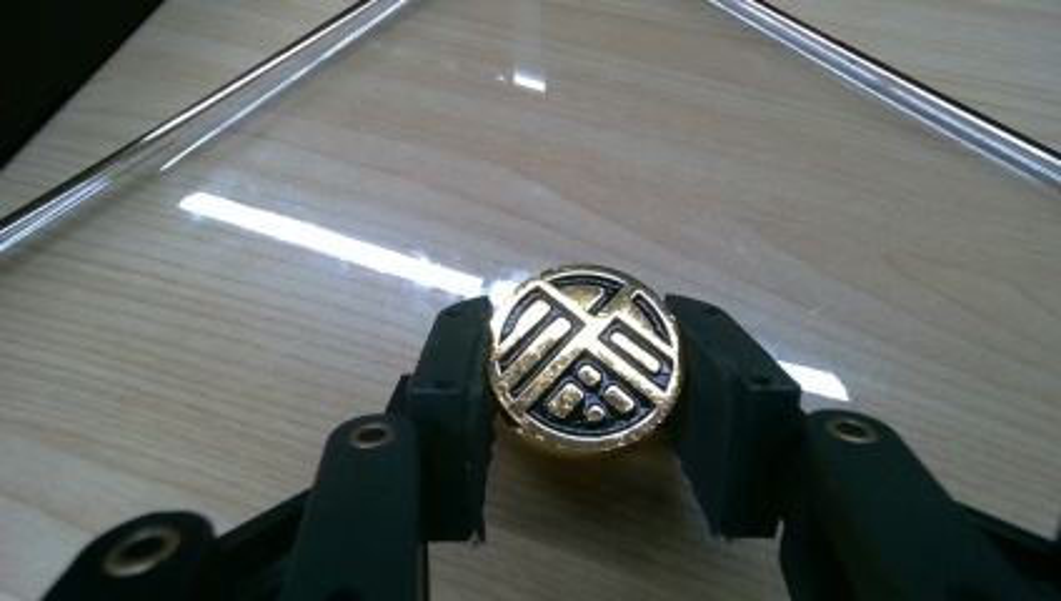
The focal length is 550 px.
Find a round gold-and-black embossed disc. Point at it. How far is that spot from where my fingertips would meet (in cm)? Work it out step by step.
Where the fingertips would meet: at (572, 332), depth: about 11.2 cm
Round gold-and-black embossed disc: at (584, 369), depth: about 8.4 cm
Ahead = object depth - fingertip depth = 8.4 - 11.2 = -2.8 cm
Right of the fingertips: about 0.0 cm
Down from the fingertips: about 0.4 cm
Total distance = sqrt(ahead^2 + right^2 + down^2) = sqrt((-2.8)^2 + 0.0^2 + 0.4^2) = 2.8 cm
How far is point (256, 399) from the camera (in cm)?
11.7
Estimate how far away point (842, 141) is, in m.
0.146
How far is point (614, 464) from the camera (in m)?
0.110
